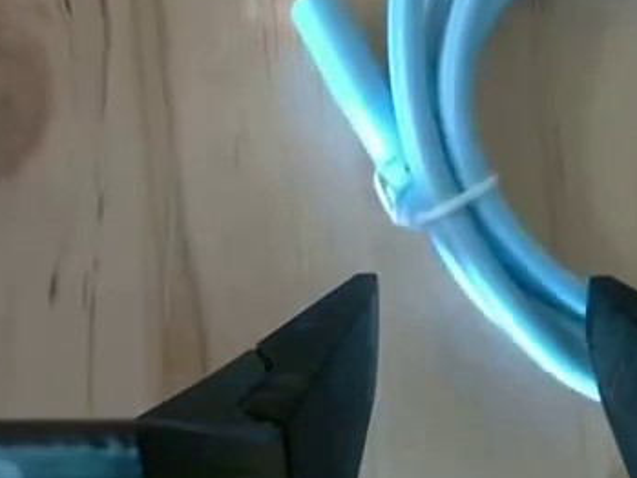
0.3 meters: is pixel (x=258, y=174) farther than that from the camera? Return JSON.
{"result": false}
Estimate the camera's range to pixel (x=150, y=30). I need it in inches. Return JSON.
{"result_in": 4.8}
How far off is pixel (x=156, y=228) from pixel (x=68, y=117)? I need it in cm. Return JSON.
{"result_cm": 2.6}
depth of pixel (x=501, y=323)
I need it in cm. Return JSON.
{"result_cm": 11.1}
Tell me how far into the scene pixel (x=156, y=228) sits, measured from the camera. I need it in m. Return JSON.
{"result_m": 0.118}
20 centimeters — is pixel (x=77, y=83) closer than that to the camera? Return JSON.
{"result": true}
